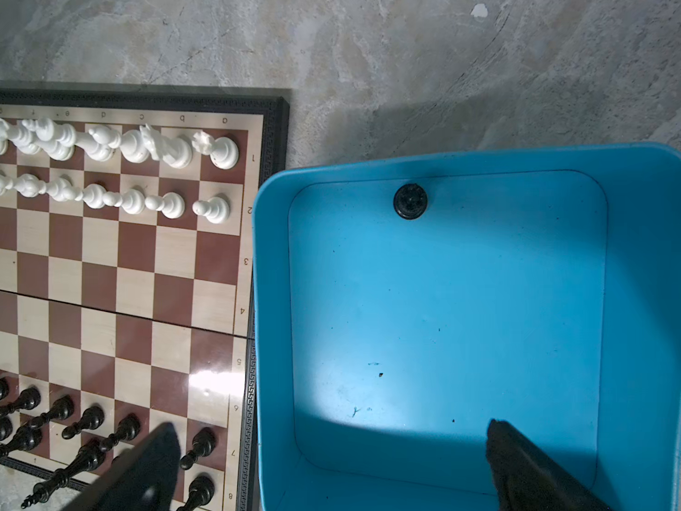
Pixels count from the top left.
Question: Swinging the camera right or left: which one points it more at the blue tray at pixel [509, 307]?
Answer: right

Question: Should a rope on the chessboard at pixel [99, 303] be pulled leftwards to centre it in the frame?
Answer: no

Question: A puck slides from the chessboard at pixel [99, 303] horizontally toward the right border of the image. Will it go over the image's central vertical line?
Answer: yes

